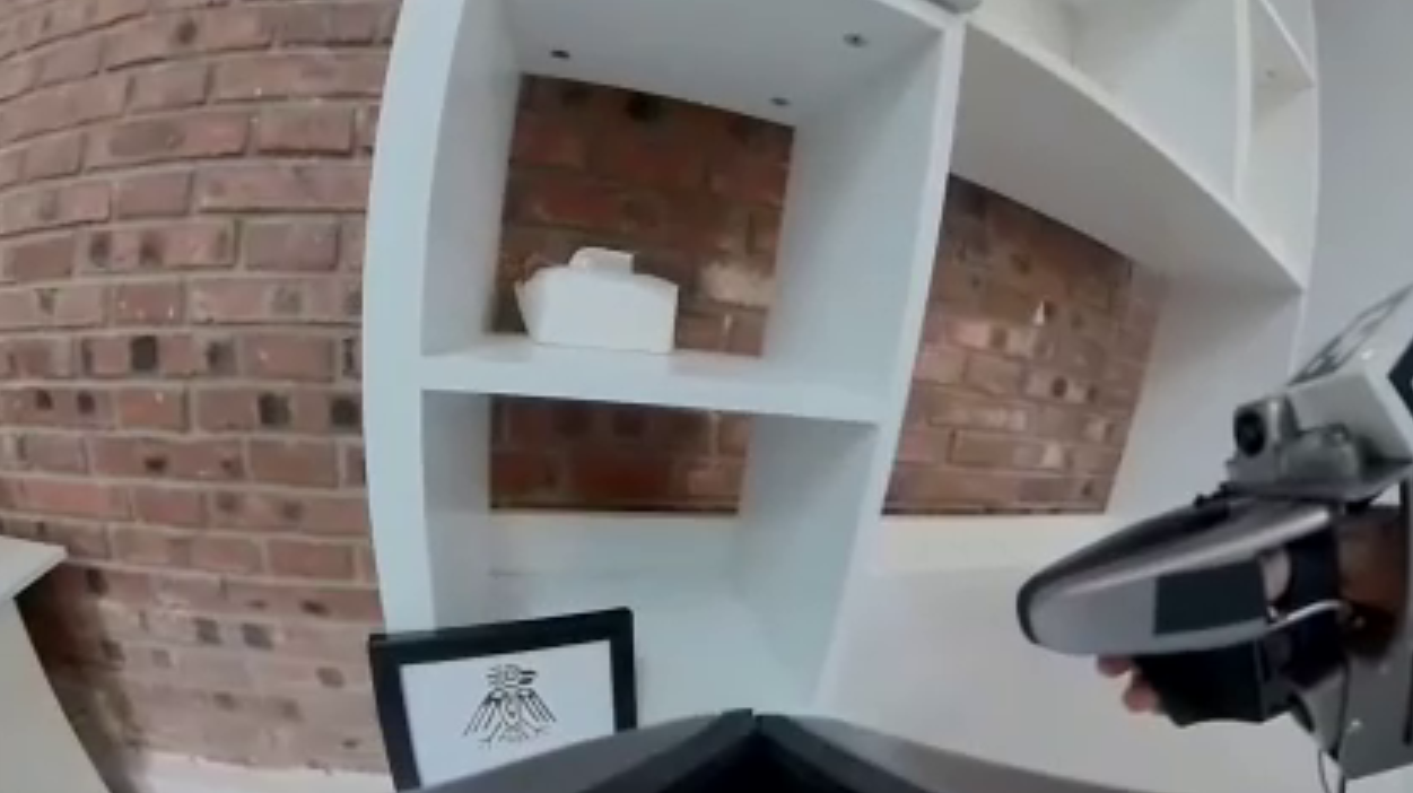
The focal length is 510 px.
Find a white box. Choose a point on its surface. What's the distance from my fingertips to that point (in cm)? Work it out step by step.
Where the fingertips would meet: at (782, 691), depth: about 11.0 cm
White box: at (598, 303), depth: about 34.8 cm
Ahead = object depth - fingertip depth = 34.8 - 11.0 = 23.8 cm
Right of the fingertips: about -11.4 cm
Down from the fingertips: about -16.2 cm
Distance = sqrt(ahead^2 + right^2 + down^2) = sqrt(23.8^2 + (-11.4)^2 + (-16.2)^2) = 31.0 cm
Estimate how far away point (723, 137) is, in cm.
51.6
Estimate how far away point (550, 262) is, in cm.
50.0
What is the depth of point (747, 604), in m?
0.515
